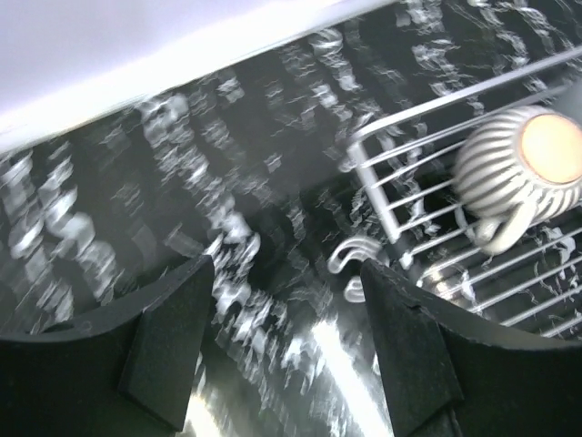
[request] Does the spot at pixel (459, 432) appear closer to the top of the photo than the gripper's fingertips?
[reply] No
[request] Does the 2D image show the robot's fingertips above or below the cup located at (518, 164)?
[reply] Below
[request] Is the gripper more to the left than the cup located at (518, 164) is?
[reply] Yes
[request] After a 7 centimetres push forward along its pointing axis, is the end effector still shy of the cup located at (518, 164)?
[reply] Yes
